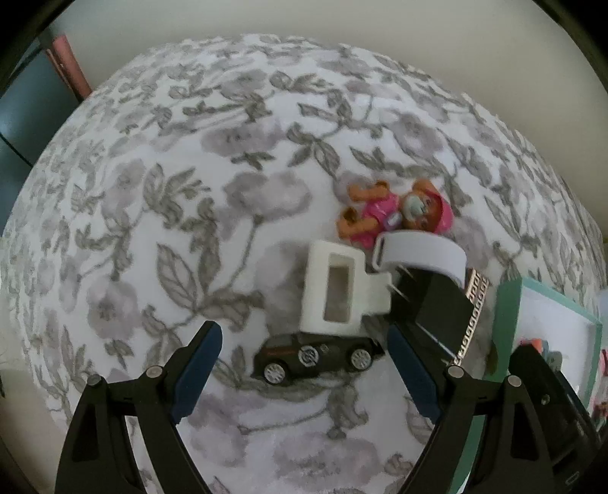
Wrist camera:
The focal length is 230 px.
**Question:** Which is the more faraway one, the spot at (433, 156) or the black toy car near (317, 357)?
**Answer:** The spot at (433, 156)

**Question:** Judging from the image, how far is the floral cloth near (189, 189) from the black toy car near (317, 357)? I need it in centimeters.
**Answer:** 16.0 cm

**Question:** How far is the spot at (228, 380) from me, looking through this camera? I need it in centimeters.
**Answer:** 13.3 cm

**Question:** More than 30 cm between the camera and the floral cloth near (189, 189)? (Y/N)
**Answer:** N

